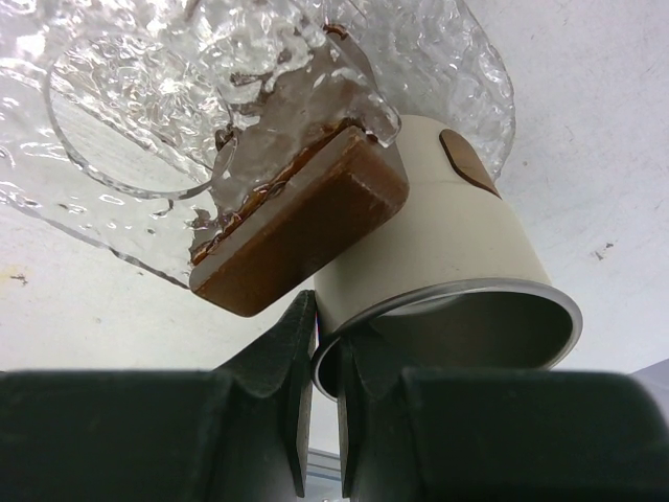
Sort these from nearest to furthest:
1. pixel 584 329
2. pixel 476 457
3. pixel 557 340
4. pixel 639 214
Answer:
1. pixel 476 457
2. pixel 557 340
3. pixel 639 214
4. pixel 584 329

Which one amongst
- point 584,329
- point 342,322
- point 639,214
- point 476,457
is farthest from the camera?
point 584,329

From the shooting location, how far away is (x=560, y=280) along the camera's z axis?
24.5 centimetres

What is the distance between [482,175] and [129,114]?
0.126 metres

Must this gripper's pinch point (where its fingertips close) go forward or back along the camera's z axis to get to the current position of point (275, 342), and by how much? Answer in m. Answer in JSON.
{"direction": "back", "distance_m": 0.055}

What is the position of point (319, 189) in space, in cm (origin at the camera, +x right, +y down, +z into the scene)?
(-0.3, -1.2, 8.2)

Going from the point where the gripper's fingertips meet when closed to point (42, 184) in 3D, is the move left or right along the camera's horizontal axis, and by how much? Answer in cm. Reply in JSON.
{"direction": "left", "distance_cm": 5.9}

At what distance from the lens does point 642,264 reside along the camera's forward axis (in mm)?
240

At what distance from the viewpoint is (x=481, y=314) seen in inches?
6.16

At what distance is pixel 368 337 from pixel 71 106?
0.135m

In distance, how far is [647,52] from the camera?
150 millimetres

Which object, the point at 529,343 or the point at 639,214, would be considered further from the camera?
the point at 639,214

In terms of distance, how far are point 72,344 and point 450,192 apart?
253 mm

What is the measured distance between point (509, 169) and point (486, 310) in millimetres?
68

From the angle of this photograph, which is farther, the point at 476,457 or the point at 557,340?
the point at 557,340

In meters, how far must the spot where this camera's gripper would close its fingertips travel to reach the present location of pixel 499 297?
0.065

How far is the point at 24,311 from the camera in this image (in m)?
0.229

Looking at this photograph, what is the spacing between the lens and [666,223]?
0.710 ft

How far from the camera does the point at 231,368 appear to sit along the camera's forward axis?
78mm

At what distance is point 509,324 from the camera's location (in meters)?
0.144

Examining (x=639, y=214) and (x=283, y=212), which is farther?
(x=639, y=214)

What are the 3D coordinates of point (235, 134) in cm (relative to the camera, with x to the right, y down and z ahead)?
(-2.0, -2.4, 8.4)

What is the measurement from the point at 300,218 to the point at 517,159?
133 millimetres

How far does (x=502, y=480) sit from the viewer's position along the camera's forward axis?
2.9 centimetres

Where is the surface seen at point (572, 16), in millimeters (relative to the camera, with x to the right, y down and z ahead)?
(82, -80, 139)

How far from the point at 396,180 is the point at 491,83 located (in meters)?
0.096

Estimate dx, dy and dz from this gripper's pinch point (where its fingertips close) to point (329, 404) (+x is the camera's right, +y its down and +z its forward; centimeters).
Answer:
(0.1, 11.1, 19.4)
